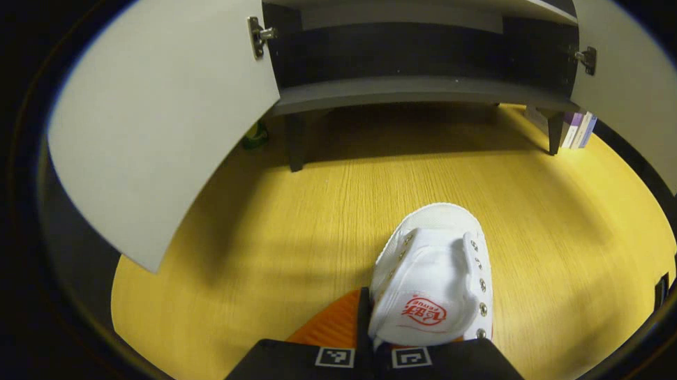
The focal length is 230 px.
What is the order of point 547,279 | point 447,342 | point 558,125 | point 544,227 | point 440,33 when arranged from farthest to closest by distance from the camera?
point 440,33 → point 558,125 → point 544,227 → point 547,279 → point 447,342

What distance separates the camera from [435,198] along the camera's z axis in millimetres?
255

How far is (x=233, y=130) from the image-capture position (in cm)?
17.3

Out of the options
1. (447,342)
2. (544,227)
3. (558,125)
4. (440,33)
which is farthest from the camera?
(440,33)

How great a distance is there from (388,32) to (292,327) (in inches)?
22.42

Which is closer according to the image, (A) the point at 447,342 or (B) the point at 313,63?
(A) the point at 447,342

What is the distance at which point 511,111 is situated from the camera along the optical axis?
0.38 meters

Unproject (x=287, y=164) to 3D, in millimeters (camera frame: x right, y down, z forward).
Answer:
(-86, -48, 361)

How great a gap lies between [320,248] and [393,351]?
0.17 meters

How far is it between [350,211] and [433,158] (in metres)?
0.16

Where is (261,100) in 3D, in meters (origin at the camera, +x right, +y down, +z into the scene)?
(-0.087, -0.108, 0.214)

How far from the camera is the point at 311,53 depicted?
398mm

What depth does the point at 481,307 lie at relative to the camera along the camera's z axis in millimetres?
82

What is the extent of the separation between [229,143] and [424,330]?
0.653 ft

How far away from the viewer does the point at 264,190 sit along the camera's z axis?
32.3 centimetres

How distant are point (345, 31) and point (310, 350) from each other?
0.54 meters

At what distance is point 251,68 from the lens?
18.2cm

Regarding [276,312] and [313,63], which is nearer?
[276,312]

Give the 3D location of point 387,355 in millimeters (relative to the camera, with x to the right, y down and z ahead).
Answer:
(17, 81, 69)

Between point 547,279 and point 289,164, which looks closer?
point 547,279

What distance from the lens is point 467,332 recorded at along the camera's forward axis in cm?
6.9

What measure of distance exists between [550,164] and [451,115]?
0.760 ft

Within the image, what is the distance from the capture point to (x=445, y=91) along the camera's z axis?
211 millimetres
